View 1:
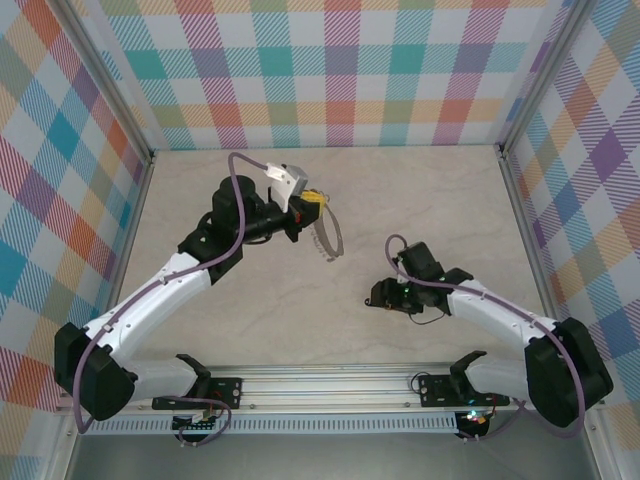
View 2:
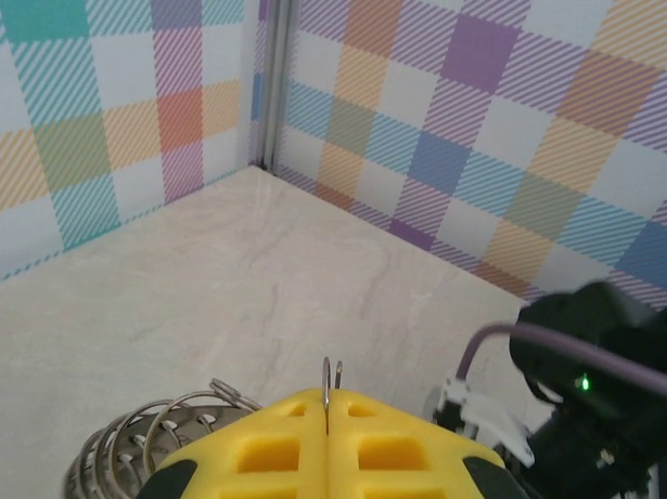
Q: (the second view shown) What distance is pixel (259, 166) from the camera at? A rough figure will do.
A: 89 cm.
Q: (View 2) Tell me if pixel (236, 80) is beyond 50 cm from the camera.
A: Yes.
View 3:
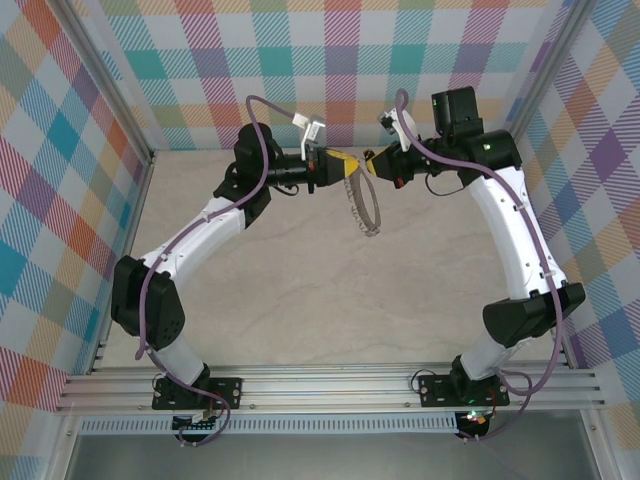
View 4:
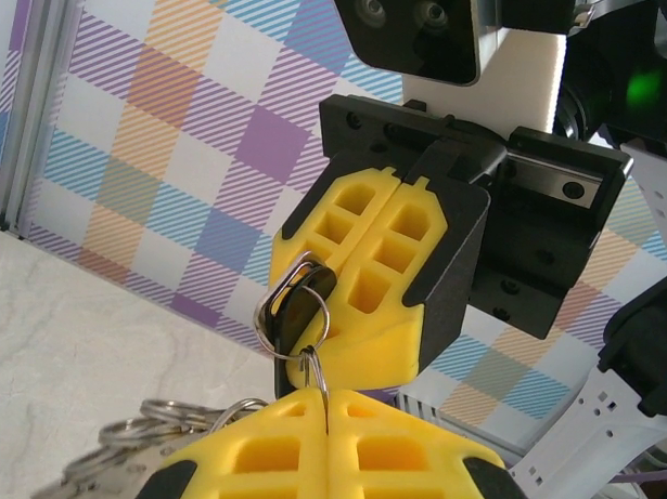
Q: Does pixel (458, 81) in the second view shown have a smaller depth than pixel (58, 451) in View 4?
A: No.
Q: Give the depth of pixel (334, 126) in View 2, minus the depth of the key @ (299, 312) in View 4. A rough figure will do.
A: 69 cm.
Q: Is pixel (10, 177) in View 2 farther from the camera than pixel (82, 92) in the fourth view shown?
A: No.
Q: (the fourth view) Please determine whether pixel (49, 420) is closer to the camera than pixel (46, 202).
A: Yes.
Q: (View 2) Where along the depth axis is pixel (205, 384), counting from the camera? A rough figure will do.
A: 45 cm.
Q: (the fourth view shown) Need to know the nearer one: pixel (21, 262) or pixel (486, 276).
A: Pixel (486, 276).
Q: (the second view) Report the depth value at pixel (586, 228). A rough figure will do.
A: 64 cm.
